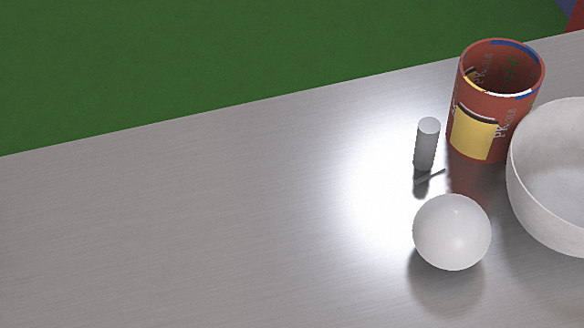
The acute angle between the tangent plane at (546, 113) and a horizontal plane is 86°.
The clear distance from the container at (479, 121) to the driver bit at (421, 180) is 23 millimeters.
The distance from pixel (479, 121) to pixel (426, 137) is 50 millimeters.
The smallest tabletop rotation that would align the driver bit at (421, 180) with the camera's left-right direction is 28°.
